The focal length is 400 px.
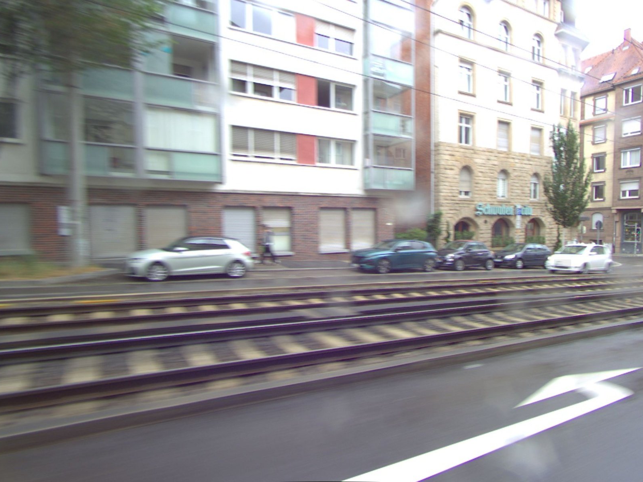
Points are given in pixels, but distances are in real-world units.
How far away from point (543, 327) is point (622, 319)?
94.2 inches

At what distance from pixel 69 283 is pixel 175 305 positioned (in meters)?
5.34

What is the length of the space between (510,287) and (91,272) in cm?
1371

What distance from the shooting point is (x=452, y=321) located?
7827 millimetres

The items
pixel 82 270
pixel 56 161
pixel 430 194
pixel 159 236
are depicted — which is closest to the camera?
pixel 82 270

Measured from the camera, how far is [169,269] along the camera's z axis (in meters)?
12.8

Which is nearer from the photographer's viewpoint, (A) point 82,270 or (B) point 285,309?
(B) point 285,309

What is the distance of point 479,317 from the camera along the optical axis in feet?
27.2

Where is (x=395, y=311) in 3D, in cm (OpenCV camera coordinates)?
(154, 141, 814)

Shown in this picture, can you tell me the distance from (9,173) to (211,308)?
11.2 m

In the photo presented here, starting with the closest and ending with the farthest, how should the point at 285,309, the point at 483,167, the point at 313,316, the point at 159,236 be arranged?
the point at 313,316 → the point at 285,309 → the point at 159,236 → the point at 483,167

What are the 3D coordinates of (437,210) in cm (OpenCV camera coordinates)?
(736, -184, 2474)

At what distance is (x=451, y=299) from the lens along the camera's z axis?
929cm

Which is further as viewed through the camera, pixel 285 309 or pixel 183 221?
pixel 183 221

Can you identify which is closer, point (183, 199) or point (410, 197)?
point (183, 199)

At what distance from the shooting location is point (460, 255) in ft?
63.7

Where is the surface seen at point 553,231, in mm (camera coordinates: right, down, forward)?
(18569, -685, 31089)

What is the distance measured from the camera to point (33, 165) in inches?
581

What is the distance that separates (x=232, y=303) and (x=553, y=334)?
636 cm

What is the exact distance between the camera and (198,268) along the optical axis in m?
13.2

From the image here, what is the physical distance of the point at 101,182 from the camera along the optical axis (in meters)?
15.8

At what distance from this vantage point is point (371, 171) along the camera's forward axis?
21.6 metres

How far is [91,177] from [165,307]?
388 inches
